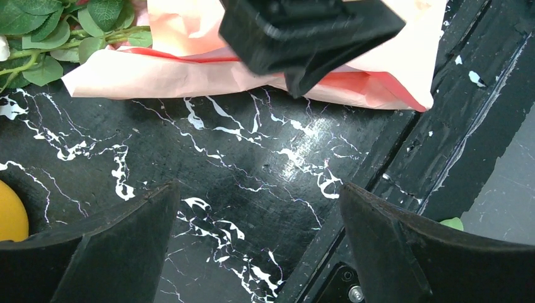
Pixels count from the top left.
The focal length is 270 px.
If the photo were rotated 360 degrees, which side would the yellow vase at (14, 217) end up on, right or left? Left
Would the yellow vase at (14, 217) be left of centre in a horizontally flipped copy of this image? No
